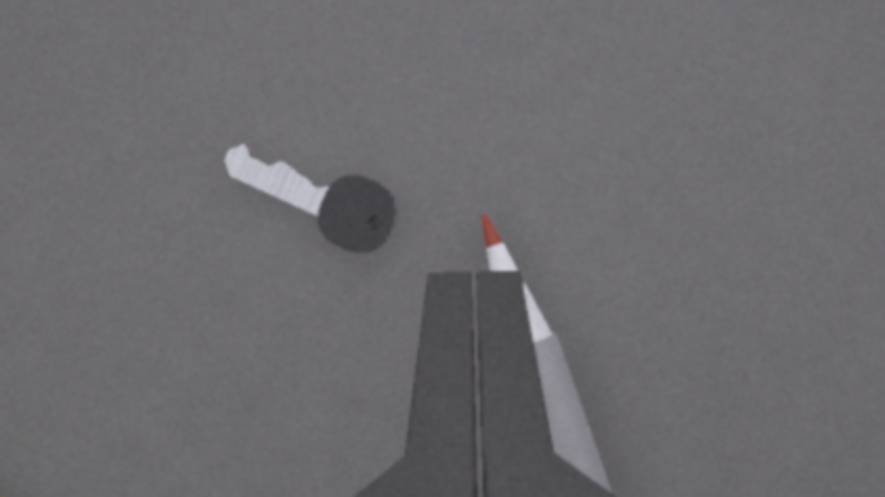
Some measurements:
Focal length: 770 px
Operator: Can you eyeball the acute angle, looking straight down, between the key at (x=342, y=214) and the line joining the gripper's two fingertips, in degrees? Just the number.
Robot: 26
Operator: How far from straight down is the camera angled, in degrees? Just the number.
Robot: 7
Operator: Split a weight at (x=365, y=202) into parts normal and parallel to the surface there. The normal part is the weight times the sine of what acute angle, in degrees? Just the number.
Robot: 90
